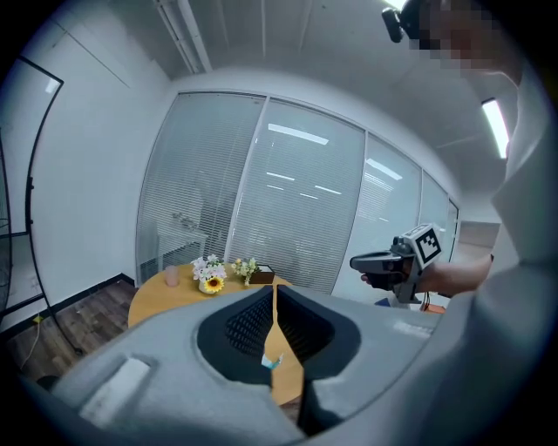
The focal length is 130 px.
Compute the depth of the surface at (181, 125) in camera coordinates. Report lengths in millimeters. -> 1091 millimeters, roughly.
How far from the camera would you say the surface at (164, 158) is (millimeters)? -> Depth: 1103 millimeters.
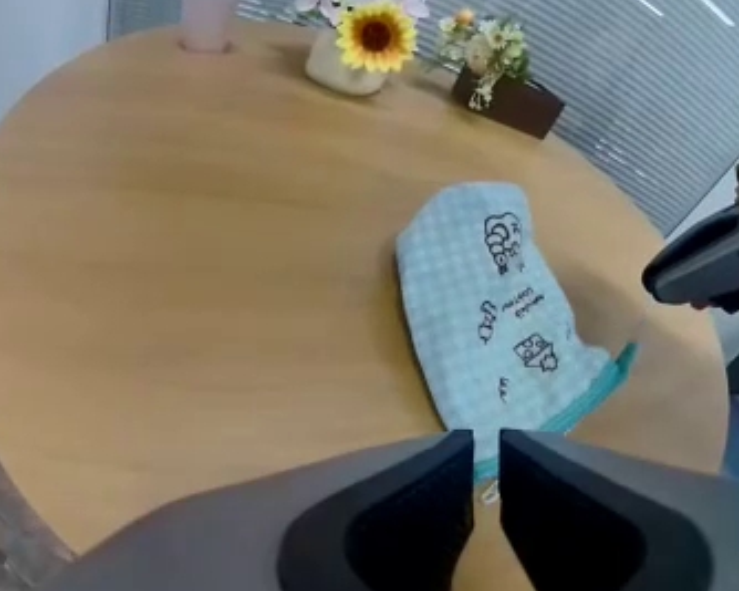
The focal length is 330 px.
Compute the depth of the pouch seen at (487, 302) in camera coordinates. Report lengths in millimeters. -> 212 millimeters, roughly.
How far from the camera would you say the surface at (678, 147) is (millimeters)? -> Depth: 677 millimeters.
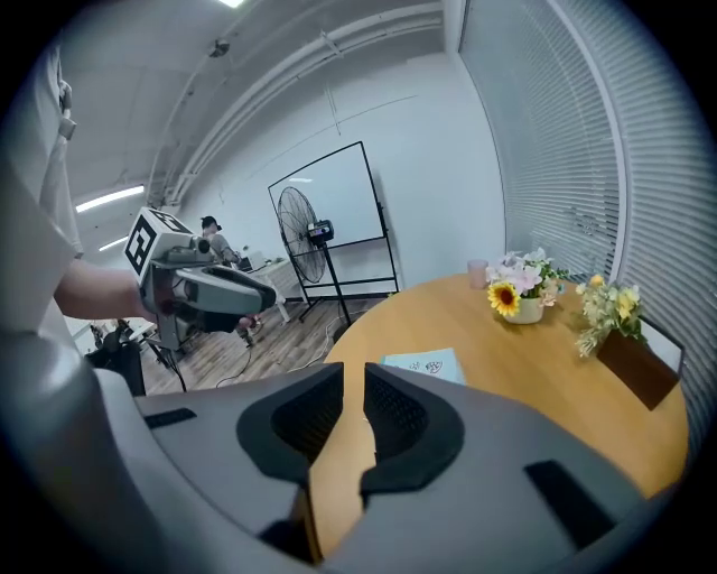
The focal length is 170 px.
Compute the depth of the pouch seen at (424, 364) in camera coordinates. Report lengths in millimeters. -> 320 millimeters, roughly.
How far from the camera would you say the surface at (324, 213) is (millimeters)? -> Depth: 1813 millimeters.
